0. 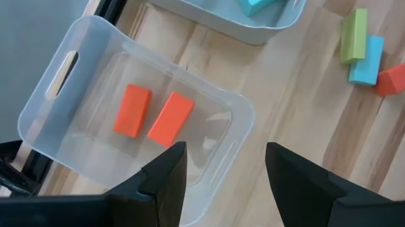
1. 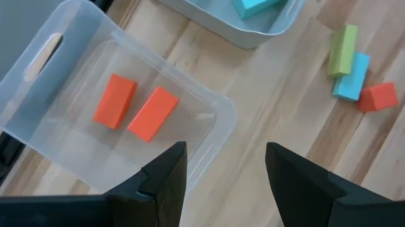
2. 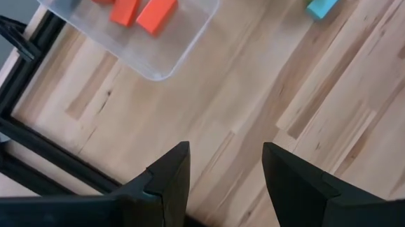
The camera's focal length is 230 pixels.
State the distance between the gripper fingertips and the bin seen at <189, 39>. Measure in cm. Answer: 28.1 cm
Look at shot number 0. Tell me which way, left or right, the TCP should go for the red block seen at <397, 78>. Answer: right
